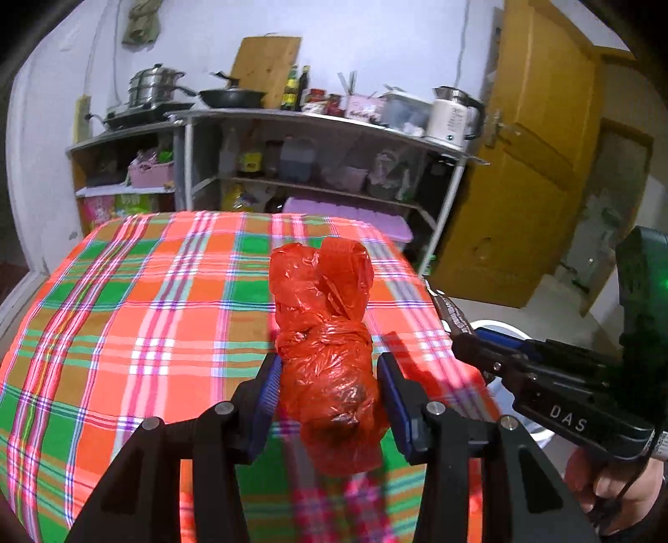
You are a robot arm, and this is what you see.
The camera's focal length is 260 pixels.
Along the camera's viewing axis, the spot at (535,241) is 1.058 metres out.
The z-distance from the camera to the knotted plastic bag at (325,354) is 0.110 metres.
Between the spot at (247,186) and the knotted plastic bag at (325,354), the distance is 1.245 metres.
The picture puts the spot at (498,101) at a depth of 0.659 metres.
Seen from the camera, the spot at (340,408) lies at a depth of 0.095 metres.
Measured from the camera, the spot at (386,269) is 0.381 metres away.
